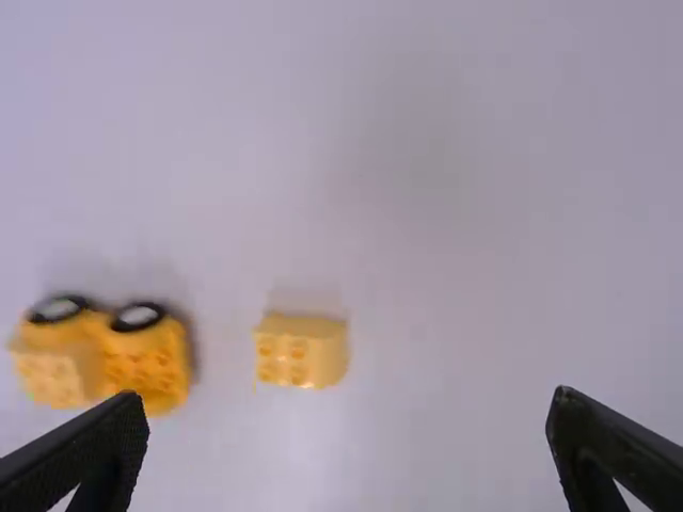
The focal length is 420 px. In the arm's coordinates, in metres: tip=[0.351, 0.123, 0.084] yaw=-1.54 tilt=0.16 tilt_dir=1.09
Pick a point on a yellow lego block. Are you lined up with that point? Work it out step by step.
Yellow lego block: pixel (302, 351)
Where the gripper would land: (379, 242)
Error right in the image ≈ -0.037 m
Error up in the image ≈ -0.053 m
Image right, in the arm's axes = (cos(yaw), sin(yaw)) = (cos(-1.54), sin(-1.54)) = (0.031, -1.000)
Image up, in the arm's axes = (-sin(yaw), cos(yaw)) = (1.000, 0.031)
Move = error right * image right + error up * image up = -0.037 * (0.031, -1.000) + (-0.053) * (1.000, 0.031) = (-0.054, 0.035) m
Goal = tip + move = (0.351, 0.123) + (-0.054, 0.035) = (0.297, 0.158) m
Length of the move = sqrt((-0.054)^2 + 0.035^2) = 0.064 m
Lined up (within 0.02 m)? 0.064 >= 0.02, so no
